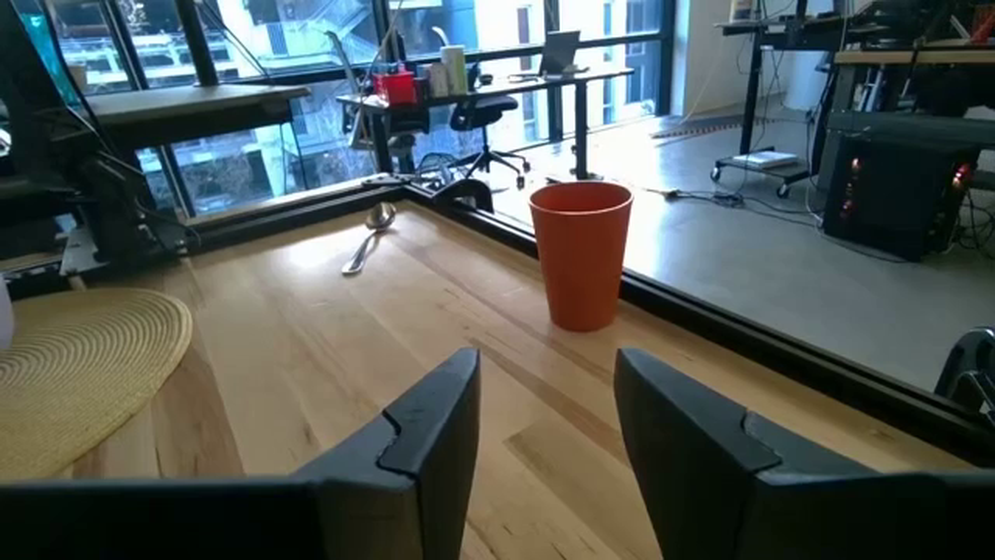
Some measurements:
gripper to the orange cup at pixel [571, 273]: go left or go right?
Right.

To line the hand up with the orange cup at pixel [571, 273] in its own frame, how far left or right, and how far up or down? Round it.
4 centimeters right, 7 centimeters down.

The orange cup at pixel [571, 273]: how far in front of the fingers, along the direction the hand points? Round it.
Approximately 26 centimeters.

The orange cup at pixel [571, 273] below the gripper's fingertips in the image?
No.

